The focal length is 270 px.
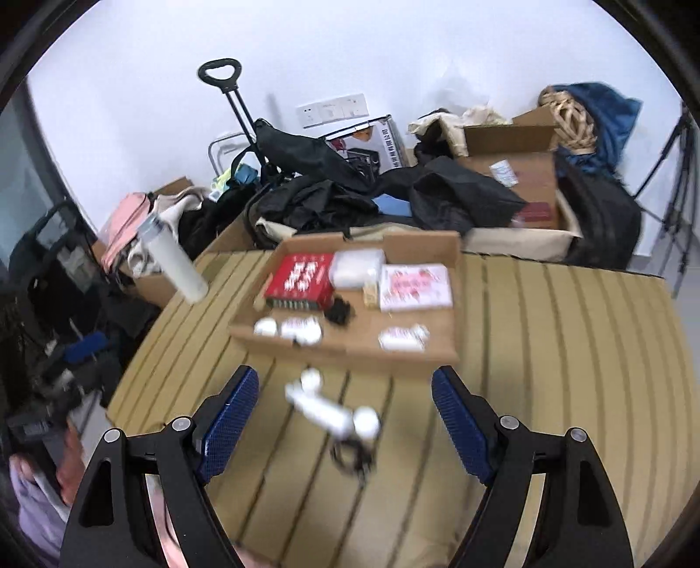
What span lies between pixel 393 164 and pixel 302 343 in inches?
26.99

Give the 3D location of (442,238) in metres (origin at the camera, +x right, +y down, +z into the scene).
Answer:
(0.145, -0.088, 0.378)

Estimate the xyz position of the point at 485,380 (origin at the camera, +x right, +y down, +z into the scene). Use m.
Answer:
(0.170, 0.102, 0.284)

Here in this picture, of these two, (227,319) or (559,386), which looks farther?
(227,319)

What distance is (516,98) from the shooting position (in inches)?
20.27

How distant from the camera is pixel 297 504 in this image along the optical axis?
0.777 feet

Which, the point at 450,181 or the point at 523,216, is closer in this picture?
the point at 450,181

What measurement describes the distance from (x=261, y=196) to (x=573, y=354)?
764mm

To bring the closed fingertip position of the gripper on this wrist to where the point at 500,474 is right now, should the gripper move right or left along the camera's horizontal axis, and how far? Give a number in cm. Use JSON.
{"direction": "right", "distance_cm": 4.0}

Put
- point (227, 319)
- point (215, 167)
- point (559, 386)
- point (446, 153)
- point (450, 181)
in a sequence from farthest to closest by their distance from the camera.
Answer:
point (215, 167) > point (446, 153) > point (227, 319) > point (450, 181) > point (559, 386)

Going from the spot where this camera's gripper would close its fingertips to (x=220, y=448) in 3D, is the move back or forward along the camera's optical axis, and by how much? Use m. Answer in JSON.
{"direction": "back", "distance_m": 0.058}

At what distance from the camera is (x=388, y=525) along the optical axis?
0.664 feet

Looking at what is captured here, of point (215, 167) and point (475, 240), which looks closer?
point (475, 240)

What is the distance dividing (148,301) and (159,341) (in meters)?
0.435

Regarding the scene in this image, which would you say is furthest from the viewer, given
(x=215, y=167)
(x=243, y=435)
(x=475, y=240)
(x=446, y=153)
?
(x=215, y=167)

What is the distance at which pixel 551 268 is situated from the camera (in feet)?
1.179

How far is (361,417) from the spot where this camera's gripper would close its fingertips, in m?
0.189

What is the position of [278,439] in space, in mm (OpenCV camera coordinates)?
(-84, 180, 300)

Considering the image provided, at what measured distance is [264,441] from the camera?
0.985 feet

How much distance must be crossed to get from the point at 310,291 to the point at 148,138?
4.561 ft

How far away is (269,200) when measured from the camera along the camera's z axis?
25.11 inches

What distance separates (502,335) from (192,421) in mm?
358

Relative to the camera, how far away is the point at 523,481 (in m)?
0.046

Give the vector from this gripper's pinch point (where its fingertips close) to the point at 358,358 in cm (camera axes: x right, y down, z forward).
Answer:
(1.3, 3.2, 16.7)

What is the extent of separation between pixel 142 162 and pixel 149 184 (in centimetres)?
15.4

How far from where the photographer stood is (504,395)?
10.38 inches

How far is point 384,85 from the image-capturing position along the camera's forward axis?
0.648 metres
